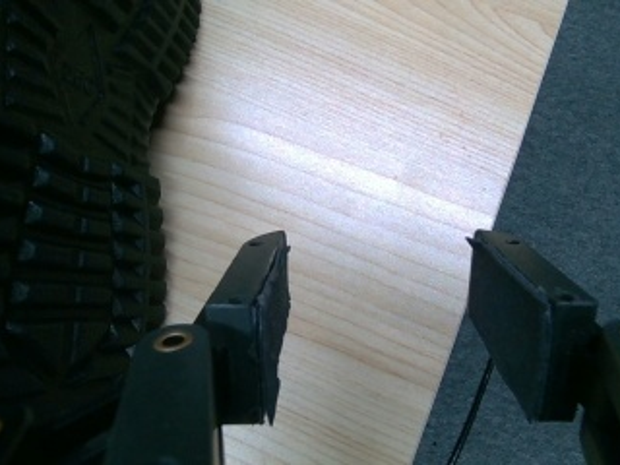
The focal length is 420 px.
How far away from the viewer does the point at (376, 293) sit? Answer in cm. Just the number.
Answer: 16.4
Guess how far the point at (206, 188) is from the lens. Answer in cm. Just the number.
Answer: 18.2
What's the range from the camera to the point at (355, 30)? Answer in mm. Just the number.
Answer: 199
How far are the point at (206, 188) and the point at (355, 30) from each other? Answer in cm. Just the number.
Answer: 10.3
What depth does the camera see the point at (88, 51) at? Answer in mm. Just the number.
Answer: 141
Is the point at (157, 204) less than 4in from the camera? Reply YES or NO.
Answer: NO.
